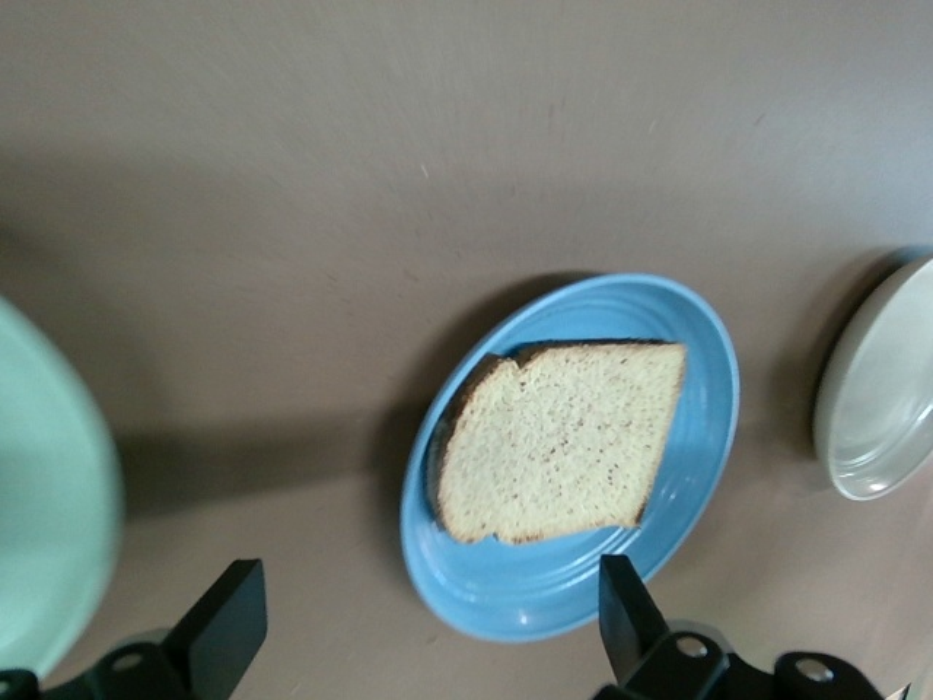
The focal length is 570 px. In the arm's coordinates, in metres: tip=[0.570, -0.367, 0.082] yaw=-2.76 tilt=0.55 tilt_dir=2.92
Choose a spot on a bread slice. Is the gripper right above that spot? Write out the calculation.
Bread slice: pixel (548, 444)
Where the gripper would land: (349, 432)
Offset right in the picture ≈ 0.088 m
Offset up in the picture ≈ -0.020 m
Picture right, in the arm's axes = (cos(yaw), sin(yaw)) = (cos(-2.76), sin(-2.76)) = (-0.928, -0.372)
Picture up, in the arm's axes = (-sin(yaw), cos(yaw)) = (0.372, -0.928)
Move = offset right · picture right + offset up · picture up = 0.088 · (-0.928, -0.372) + (-0.020) · (0.372, -0.928) = (-0.089, -0.014) m
Target = tip + move = (0.570, -0.367) + (-0.089, -0.014) = (0.481, -0.381) m
Distance to move = √((-0.089)² + (-0.014)²) = 0.090 m
Lined up (within 0.02 m)? 0.090 ≥ 0.02, so no
